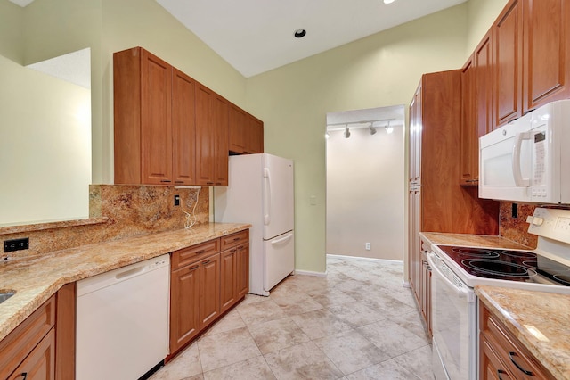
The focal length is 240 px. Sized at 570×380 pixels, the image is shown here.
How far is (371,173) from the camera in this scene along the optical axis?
4.55 metres

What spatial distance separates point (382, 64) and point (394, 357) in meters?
3.47

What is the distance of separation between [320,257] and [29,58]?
4.03 meters

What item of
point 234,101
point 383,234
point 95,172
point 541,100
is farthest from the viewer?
point 383,234

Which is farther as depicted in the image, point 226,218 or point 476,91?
point 226,218

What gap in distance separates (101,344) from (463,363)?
1958mm

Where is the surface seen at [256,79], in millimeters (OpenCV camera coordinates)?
(-488, -1853, 4062)

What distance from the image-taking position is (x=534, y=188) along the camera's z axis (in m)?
1.12

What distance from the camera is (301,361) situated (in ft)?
6.29

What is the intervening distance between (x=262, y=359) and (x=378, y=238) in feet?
10.6

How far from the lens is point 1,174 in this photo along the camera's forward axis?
7.34ft

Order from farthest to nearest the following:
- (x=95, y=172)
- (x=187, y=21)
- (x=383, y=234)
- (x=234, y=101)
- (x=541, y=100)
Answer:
1. (x=383, y=234)
2. (x=234, y=101)
3. (x=187, y=21)
4. (x=95, y=172)
5. (x=541, y=100)

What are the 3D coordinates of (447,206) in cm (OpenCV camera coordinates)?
(158, 16, 234)

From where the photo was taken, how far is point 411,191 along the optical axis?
3039 millimetres

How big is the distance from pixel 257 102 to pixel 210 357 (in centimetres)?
353

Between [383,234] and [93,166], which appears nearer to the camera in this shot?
[93,166]

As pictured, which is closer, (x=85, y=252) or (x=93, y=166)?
(x=85, y=252)

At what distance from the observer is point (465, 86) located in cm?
224

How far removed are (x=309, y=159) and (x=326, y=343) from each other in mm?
2473

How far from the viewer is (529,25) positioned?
1320 mm

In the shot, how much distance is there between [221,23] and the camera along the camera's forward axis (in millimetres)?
2789

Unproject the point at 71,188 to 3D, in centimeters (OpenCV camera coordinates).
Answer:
(-234, -1, 264)

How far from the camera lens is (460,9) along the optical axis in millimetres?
3018
